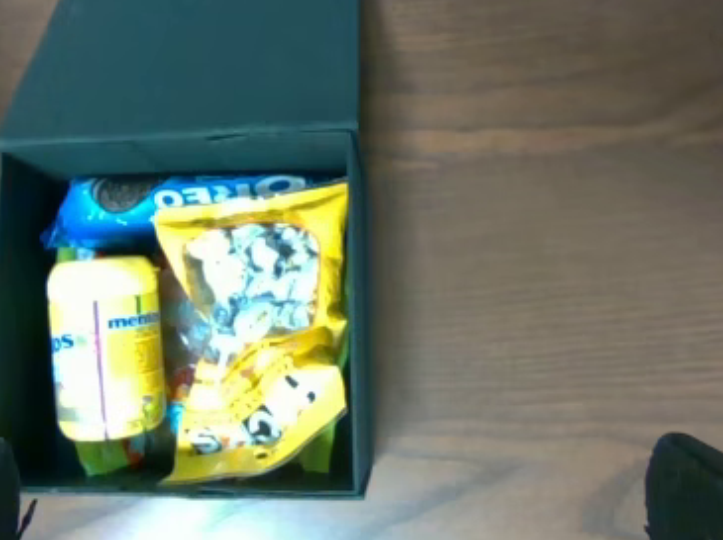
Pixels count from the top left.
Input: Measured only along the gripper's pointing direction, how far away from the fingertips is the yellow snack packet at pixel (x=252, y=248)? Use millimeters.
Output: 240 mm.
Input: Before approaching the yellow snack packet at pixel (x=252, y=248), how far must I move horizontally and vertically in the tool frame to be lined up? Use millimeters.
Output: 39 mm left, then 69 mm down.
